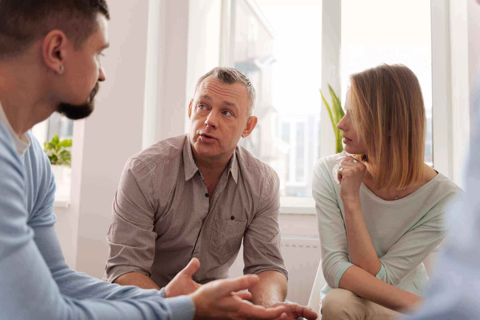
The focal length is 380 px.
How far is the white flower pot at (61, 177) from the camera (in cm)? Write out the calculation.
Edge pixels: (58, 165), (58, 187)
Real span ≈ 17.1 cm
Span in pixels = 187 − 165 = 22 px
Depth = focal length × real span ÷ span in pixels = 380 × 17.1 ÷ 22 = 295.4 cm
